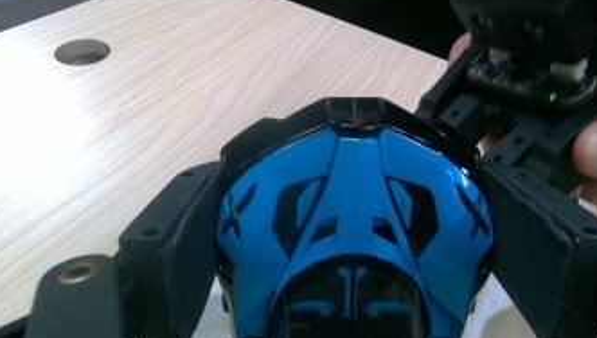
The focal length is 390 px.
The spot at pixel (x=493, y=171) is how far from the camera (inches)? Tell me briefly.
Roughly 3.5 inches from the viewpoint.
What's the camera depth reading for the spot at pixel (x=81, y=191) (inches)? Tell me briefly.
Its depth is about 10.9 inches.
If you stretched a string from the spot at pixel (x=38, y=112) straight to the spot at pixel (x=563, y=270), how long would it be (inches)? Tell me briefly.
About 14.6 inches apart.
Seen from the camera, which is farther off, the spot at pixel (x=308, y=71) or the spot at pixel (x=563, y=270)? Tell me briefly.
That's the spot at pixel (x=308, y=71).
